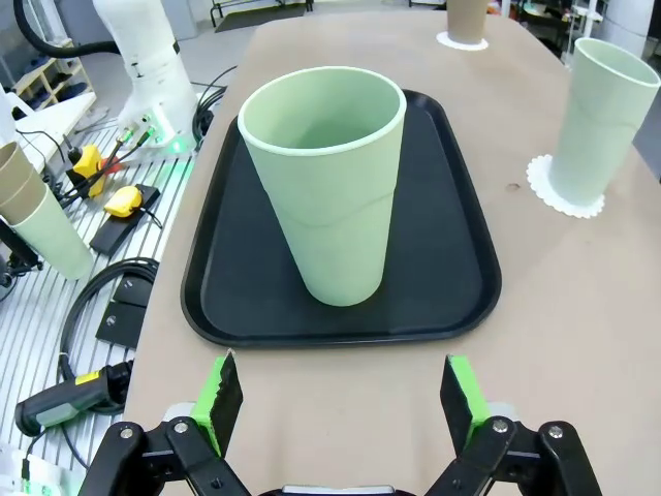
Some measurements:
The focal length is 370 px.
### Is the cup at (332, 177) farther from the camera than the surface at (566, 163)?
Nope

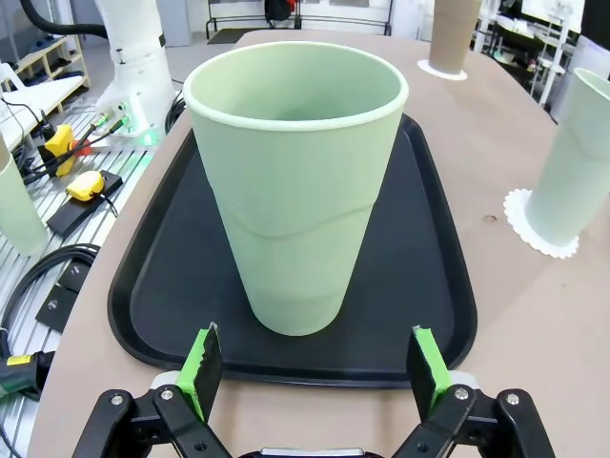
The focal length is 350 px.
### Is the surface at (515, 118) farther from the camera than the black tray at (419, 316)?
Yep

